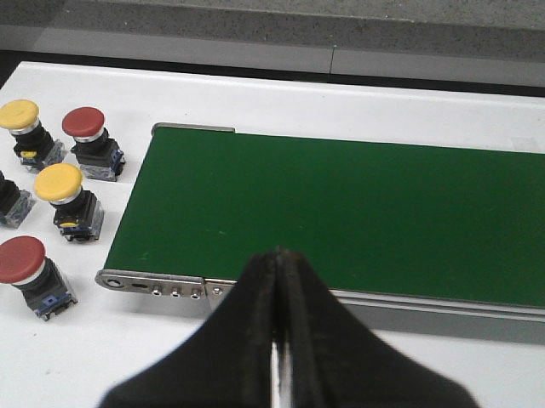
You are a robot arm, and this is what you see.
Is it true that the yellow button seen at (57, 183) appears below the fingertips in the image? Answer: no
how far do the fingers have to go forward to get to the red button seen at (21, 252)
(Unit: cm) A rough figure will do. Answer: 18
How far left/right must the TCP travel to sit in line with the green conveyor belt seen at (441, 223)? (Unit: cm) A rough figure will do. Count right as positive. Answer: 14
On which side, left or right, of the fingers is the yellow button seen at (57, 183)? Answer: left
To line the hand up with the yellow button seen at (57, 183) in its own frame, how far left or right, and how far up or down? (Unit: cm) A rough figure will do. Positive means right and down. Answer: [-17, 5]
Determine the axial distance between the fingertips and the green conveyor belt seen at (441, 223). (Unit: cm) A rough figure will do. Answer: 21
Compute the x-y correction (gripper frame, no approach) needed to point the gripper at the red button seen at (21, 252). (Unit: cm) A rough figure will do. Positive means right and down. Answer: [-18, 8]
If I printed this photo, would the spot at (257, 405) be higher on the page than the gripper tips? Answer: no
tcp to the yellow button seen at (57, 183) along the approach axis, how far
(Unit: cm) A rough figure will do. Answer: 23
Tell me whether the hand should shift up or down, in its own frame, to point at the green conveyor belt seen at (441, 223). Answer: down
